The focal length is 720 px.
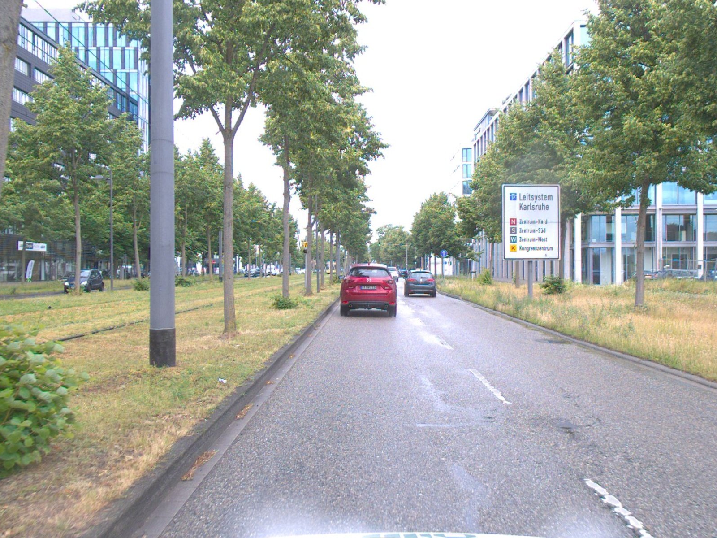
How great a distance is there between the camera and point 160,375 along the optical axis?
922cm

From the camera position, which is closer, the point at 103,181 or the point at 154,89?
the point at 154,89

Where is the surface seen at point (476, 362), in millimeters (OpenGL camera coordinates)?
(1947, -1479, -11892)

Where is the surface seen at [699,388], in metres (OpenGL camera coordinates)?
(4.54, -1.51, -9.51)

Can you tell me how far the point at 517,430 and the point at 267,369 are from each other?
4.15 meters

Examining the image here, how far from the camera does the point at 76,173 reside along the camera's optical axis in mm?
34039

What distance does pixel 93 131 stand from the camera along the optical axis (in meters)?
33.6

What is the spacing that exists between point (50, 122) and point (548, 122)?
73.6 feet

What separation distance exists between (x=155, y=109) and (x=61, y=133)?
2477cm

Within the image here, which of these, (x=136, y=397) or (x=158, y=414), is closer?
(x=158, y=414)

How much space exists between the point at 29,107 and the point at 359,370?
29.4 metres

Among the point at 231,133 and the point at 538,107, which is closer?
the point at 231,133

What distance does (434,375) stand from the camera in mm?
10482

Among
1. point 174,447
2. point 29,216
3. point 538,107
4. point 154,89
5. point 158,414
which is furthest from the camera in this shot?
point 29,216

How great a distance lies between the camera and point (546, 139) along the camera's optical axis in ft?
107

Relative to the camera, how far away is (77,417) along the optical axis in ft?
16.5

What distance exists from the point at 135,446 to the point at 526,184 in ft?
86.3

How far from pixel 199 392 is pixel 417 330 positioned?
36.1 feet

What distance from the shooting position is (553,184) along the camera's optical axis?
104 ft

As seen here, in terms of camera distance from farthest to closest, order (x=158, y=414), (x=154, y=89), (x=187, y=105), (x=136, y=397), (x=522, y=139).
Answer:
(x=522, y=139) > (x=187, y=105) > (x=154, y=89) > (x=136, y=397) > (x=158, y=414)

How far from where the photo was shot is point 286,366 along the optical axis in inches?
441

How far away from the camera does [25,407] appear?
4.81 metres

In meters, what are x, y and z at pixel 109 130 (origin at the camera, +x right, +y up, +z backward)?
(-12.22, 6.46, -35.87)
